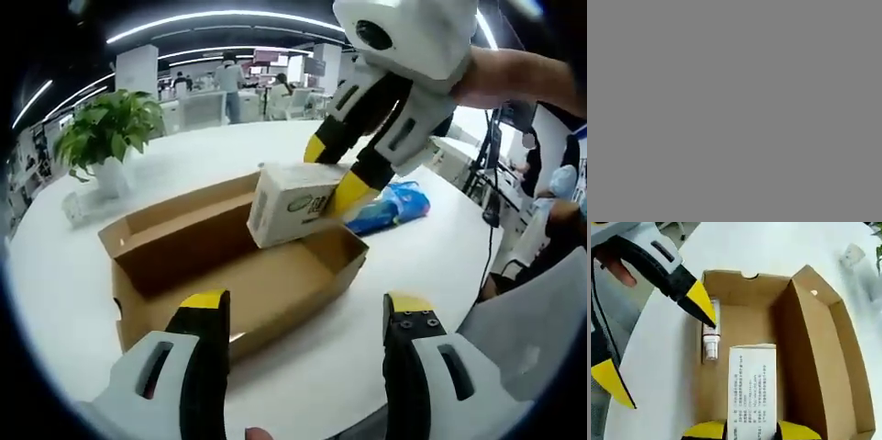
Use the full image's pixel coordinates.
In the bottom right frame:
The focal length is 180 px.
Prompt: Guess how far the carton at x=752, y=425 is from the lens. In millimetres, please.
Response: Close to 89 mm.

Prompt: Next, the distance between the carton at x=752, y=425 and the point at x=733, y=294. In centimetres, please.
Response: That's roughly 26.7 cm.

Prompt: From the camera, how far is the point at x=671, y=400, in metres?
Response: Maybe 0.254 m.

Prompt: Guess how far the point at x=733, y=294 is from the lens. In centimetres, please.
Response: Close to 32.7 cm.

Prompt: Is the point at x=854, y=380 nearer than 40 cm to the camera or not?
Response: yes

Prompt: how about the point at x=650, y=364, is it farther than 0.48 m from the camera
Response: no

